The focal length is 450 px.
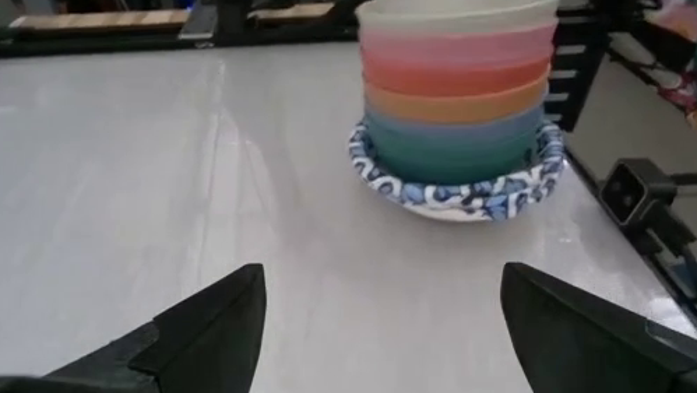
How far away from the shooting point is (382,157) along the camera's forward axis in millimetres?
407

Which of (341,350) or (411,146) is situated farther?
(411,146)

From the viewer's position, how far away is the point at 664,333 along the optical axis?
70 mm

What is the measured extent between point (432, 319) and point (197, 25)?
1.984 feet

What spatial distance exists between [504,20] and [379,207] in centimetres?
19.4

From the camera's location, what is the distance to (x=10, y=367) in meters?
0.30

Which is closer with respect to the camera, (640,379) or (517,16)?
(640,379)

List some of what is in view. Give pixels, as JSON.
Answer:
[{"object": "cream bowl", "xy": [456, 10]}]

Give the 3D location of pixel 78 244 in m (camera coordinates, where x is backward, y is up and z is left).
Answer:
(-0.389, -0.042, 0.236)

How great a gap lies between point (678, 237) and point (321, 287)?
0.29 m

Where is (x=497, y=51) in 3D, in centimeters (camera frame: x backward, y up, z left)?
(-31.0, 9.8, -10.1)

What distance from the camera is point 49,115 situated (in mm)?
560

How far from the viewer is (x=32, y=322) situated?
1.069 feet

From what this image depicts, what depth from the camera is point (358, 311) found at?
0.34 meters

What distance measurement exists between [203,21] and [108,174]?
0.36 m

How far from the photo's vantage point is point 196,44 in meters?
0.70

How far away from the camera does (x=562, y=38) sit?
0.76 m

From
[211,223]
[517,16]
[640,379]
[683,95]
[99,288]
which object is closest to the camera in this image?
[640,379]
